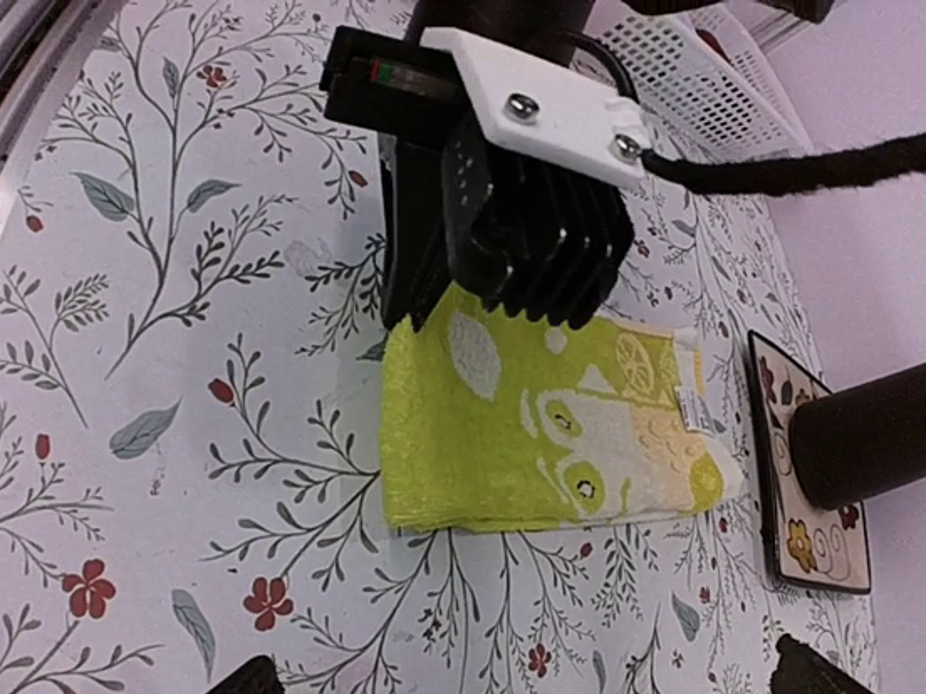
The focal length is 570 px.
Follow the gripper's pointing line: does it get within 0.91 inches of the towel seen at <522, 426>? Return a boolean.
False

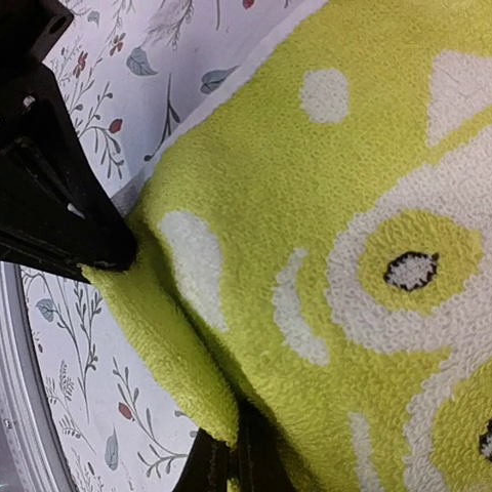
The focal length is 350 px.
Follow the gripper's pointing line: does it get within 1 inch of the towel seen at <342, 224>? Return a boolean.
False

